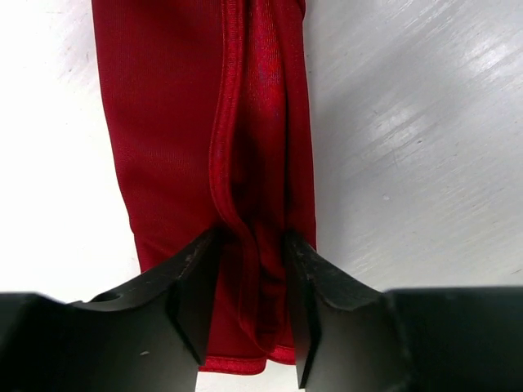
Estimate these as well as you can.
**Question:** how far forward along the gripper's axis is the cloth located at x=204, y=81 relative to the finger tips
Answer in a sentence.
**Answer:** The forward offset of the cloth located at x=204, y=81 from the gripper's fingertips along the gripper's pointing direction is 30 mm.

**Question:** How far left/right must the TCP travel to sit in line with the cloth located at x=204, y=81? Answer in a sentence.
**Answer:** Compared with the fingertips, the cloth located at x=204, y=81 sits off to the side by 17 mm to the left.

